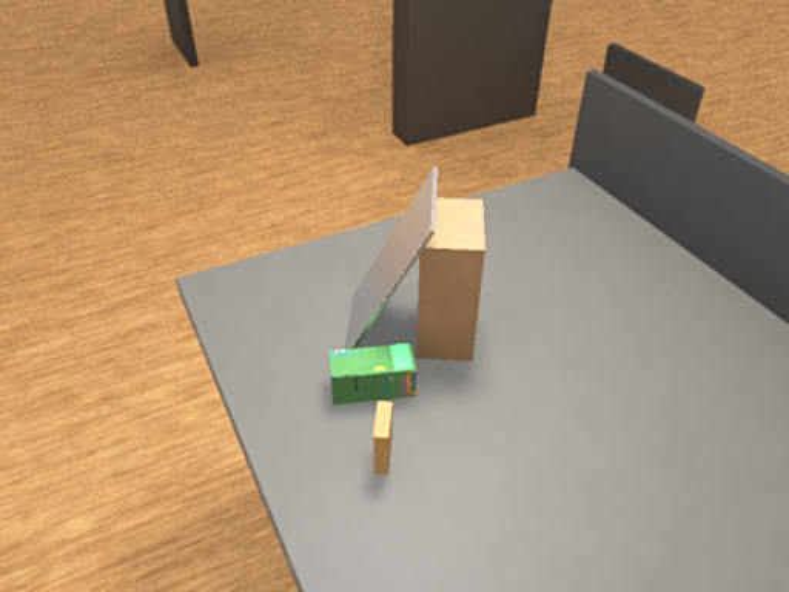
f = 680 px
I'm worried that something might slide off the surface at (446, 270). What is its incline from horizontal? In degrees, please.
90

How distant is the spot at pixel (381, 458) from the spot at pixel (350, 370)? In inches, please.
4.8

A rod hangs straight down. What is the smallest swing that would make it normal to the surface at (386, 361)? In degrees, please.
0

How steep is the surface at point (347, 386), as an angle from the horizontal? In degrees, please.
90

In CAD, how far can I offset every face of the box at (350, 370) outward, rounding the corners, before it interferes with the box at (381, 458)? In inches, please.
2.3

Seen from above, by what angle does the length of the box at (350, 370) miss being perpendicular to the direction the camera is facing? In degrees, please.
8

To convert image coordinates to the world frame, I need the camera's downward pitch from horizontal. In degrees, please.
41

